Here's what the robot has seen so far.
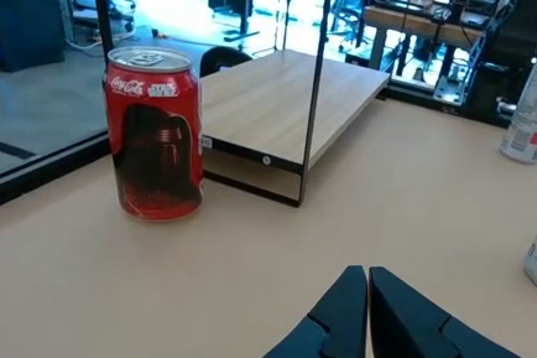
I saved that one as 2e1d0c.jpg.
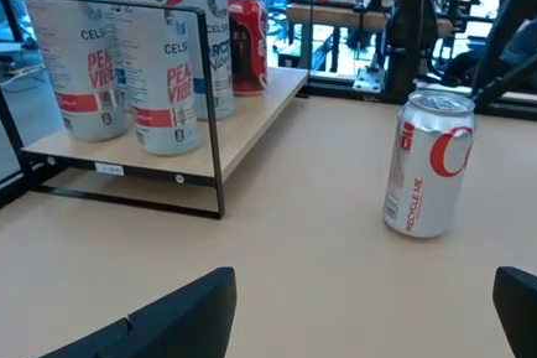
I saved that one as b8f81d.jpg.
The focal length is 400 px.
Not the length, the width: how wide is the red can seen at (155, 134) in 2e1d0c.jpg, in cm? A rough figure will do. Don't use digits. Six centimetres.
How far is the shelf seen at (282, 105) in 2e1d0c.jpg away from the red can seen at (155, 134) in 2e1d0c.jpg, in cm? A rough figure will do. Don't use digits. Twenty-two centimetres.
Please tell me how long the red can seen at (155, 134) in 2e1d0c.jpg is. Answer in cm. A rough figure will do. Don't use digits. Thirteen centimetres.
